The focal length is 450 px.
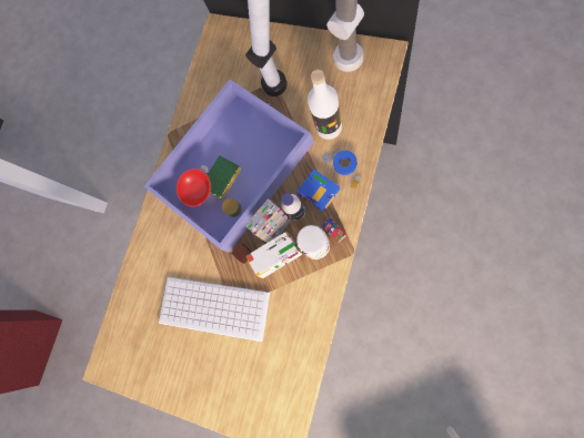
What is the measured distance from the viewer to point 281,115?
4.125 ft

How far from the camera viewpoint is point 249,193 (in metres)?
1.30

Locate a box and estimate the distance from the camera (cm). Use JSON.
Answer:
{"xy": [273, 255], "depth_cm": 118.2}

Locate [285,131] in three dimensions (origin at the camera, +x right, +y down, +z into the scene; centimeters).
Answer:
(-1.8, -25.8, 132.4)

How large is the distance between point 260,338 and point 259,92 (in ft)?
2.37

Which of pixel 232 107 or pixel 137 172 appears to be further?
pixel 137 172

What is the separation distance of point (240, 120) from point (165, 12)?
1.64m

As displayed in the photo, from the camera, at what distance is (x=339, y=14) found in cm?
110.2

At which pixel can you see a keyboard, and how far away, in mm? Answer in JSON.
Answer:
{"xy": [214, 308], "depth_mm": 1245}

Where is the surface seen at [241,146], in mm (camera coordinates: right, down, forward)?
(-151, -215, 1337)

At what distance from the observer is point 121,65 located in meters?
2.56

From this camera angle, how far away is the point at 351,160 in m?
1.26

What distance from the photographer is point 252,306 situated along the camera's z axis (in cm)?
122.6

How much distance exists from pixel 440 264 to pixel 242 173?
1.16m

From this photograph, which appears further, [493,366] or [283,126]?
[493,366]

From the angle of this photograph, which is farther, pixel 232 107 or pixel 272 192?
pixel 232 107

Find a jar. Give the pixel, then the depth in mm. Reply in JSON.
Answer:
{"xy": [313, 242], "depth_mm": 1132}

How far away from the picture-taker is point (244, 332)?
121.6 centimetres

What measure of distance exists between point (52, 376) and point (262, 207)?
1.82 meters

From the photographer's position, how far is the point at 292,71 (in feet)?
4.47

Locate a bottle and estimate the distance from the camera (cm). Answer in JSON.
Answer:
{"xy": [292, 206], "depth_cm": 114.5}
